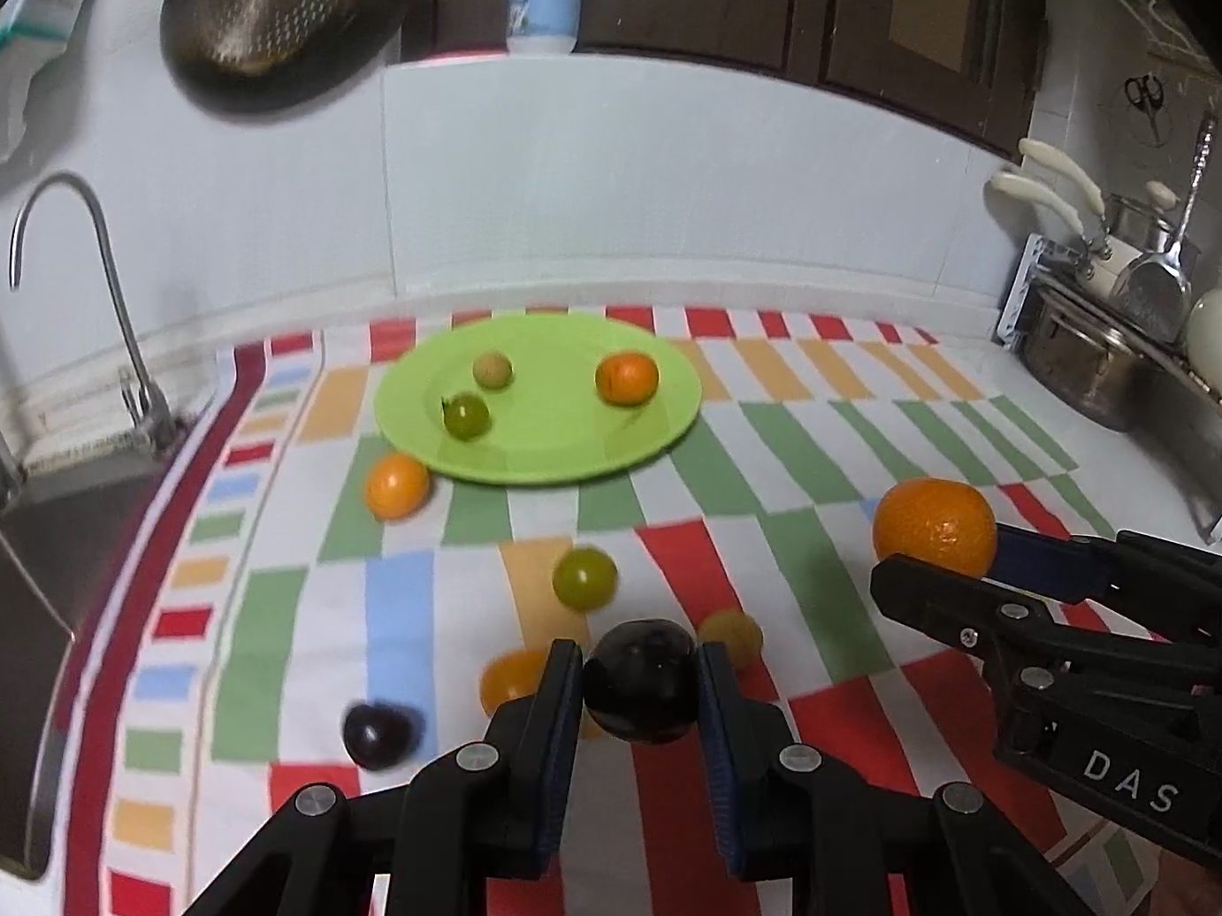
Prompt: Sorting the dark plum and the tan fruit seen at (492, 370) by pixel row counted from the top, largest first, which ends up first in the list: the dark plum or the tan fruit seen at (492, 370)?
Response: The dark plum

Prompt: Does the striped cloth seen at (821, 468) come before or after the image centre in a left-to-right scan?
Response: After

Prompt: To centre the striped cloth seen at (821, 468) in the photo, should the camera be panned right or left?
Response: Right

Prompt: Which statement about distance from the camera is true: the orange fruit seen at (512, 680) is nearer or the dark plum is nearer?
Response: The dark plum is nearer

